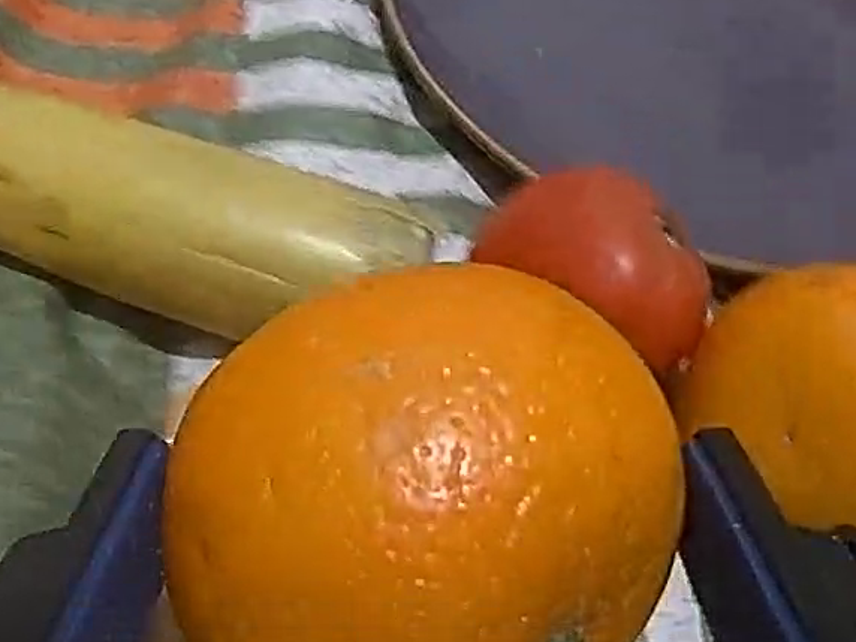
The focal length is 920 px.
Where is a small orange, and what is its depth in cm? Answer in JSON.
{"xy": [847, 388], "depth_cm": 14.9}
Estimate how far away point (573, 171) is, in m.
0.181
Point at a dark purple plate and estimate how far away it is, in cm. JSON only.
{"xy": [639, 9], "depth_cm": 28.8}
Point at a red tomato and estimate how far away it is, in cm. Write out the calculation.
Location: (590, 232)
Edges: (512, 193), (707, 312)
Size in the image = √((707 − 512)² + (312 − 193)²) = 228 px
Actual size ≈ 4.5 cm
Depth = focal length × actual size / size in the image = 920 × 4.5 / 228 = 18.2 cm
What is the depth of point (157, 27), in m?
0.242
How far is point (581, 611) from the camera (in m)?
0.095
